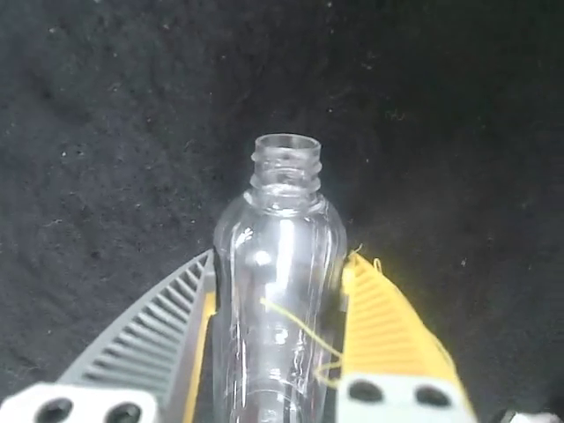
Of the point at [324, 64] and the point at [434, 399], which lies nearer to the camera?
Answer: point at [434, 399]
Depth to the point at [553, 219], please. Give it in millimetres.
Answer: 142
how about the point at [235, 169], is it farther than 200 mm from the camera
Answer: No.
